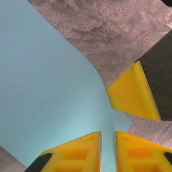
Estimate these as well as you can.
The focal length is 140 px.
Prompt: Please check if the fingers are aligned to the sheet located at x=35, y=89 within 3.1 centimeters.
Response: no

Prompt: Where along the depth axis is the sheet located at x=35, y=89, counting from the camera?
Response: approx. 12.7 centimeters

